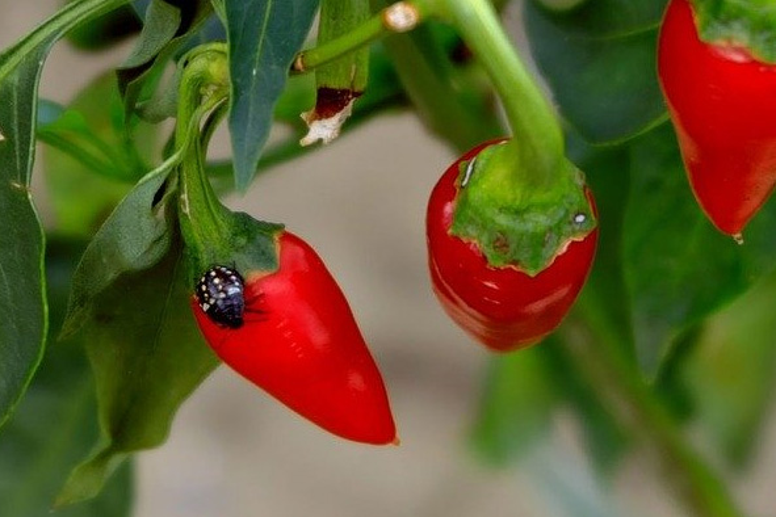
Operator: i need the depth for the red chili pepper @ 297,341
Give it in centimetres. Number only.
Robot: 19.9
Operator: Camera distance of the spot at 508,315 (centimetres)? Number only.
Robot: 19.5
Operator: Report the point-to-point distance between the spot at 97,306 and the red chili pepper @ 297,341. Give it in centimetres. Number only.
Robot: 1.8
